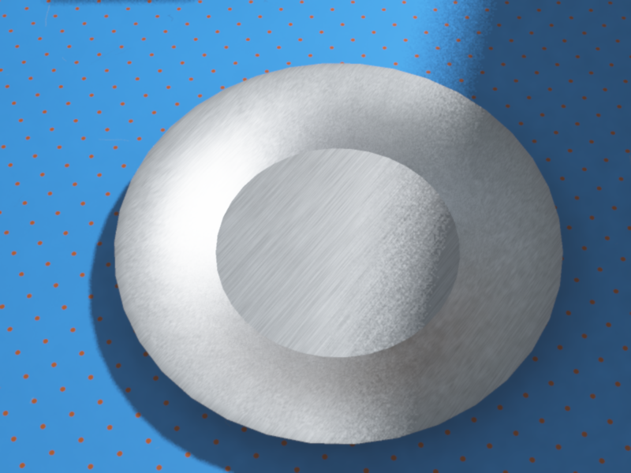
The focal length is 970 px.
Input: Quick sanity check: the plate at (338, 253) more than 66 cm out from the camera? Write 1 for yes and 0 for no.
Output: 0
Input: Estimate how far from the lens the spot at pixel (462, 260) is.
Output: ~35.3 cm
Input: Hey, which is nearer the camera, the spot at pixel (584, 310) or the spot at pixel (46, 57)?
Output: the spot at pixel (584, 310)
Input: What distance separates the spot at pixel (441, 370) from the camera?
Output: ~32.2 cm
